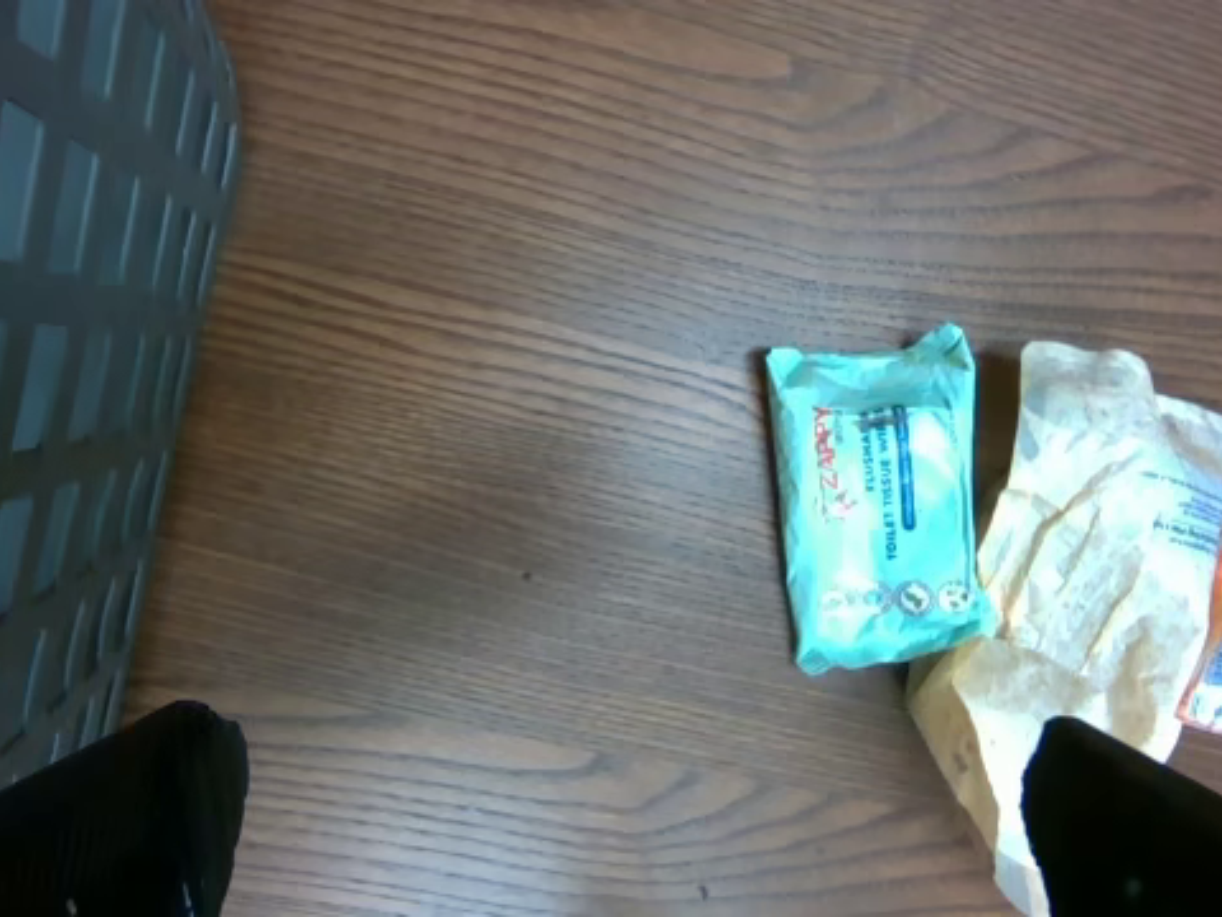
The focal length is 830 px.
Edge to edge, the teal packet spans 6.9 centimetres.
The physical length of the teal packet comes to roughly 11.9 centimetres.
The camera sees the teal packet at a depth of 30.6 centimetres.
